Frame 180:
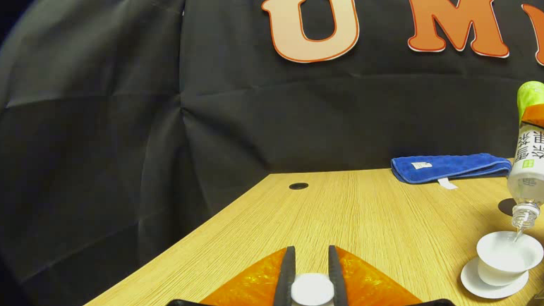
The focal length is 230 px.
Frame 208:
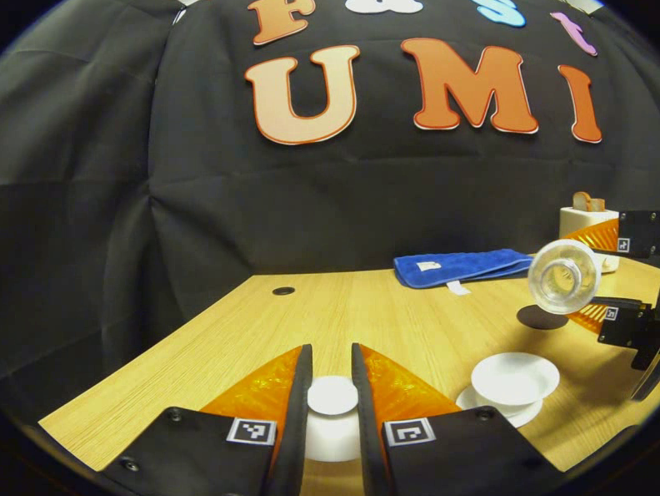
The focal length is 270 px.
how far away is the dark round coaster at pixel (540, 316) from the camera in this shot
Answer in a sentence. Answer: I'd say 34.1 cm.
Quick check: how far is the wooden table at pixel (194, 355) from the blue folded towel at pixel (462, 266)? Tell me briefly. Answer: Roughly 61.7 cm in a straight line.
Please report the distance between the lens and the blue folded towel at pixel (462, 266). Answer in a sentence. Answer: It's roughly 61.2 cm from the lens.
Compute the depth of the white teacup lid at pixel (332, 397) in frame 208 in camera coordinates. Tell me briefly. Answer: Depth: 10.0 cm.
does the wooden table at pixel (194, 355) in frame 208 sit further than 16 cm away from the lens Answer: yes
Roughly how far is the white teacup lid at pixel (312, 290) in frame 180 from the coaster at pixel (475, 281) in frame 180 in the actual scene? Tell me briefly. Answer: approx 21.7 cm
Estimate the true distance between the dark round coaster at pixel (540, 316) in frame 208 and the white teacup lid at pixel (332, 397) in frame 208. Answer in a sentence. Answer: That's roughly 44.3 cm.
